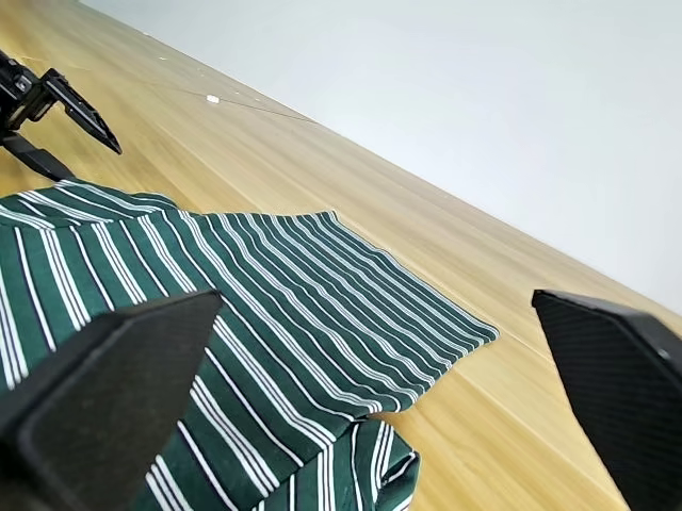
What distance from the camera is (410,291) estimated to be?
0.357 meters

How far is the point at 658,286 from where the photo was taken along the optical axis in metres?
0.567

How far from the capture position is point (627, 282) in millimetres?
592

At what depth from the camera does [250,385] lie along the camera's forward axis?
0.201m

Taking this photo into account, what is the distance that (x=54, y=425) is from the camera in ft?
0.138

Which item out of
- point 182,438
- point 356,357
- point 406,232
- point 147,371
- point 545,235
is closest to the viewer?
point 147,371

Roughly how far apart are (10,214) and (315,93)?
2.428 ft

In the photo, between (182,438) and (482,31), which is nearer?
(182,438)

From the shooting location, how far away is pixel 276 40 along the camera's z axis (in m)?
0.835

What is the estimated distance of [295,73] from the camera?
0.835 metres

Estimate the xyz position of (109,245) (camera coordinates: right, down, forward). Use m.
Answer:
(-0.183, -0.022, 0.249)

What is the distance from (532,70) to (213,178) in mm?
596

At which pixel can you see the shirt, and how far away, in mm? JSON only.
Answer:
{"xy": [266, 320], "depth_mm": 248}

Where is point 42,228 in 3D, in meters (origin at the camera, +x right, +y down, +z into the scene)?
(-0.222, -0.033, 0.233)

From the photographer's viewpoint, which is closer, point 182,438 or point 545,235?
point 182,438

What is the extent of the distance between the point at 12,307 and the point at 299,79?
833 mm

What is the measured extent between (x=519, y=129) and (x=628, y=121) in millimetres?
167

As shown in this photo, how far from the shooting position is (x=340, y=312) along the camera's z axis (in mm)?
288
